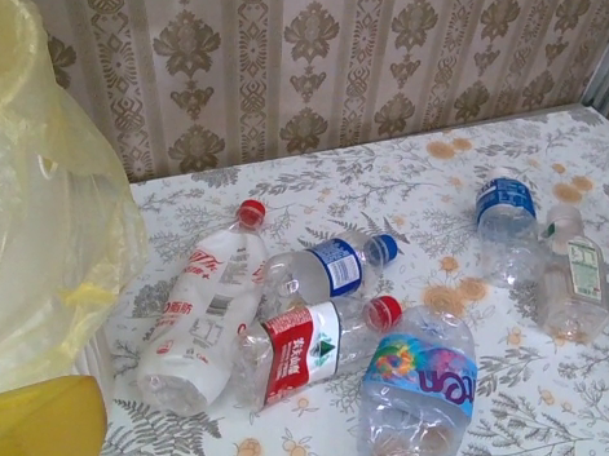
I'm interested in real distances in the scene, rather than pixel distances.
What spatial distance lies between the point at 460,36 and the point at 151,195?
1.482 ft

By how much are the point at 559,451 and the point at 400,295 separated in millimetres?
199

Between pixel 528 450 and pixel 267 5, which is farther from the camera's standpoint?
pixel 267 5

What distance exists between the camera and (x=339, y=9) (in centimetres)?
56.5

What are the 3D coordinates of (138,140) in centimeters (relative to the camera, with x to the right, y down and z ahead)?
(-18.8, -10.1, 58.8)

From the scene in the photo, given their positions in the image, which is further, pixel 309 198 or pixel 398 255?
pixel 309 198

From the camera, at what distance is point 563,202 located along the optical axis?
645mm

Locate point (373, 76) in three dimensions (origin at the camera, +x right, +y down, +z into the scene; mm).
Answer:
(91, -199, 651)

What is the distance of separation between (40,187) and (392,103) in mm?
562

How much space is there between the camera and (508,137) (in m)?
0.739

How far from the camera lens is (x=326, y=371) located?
1.415 ft

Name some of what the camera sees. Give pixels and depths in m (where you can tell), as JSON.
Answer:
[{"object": "red-label bottle", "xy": [303, 353], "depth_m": 0.411}, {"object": "multicoloured band", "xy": [424, 372]}, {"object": "blue-label bottle", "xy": [334, 266], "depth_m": 0.465}, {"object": "pale printed label", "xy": [576, 275], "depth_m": 0.478}]

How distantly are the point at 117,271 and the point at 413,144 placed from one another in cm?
52.7

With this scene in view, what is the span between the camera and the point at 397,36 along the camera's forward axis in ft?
2.038

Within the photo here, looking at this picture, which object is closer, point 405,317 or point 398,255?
point 405,317

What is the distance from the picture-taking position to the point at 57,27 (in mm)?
472

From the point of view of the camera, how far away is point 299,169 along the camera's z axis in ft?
2.128

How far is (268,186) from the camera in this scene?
0.622 m
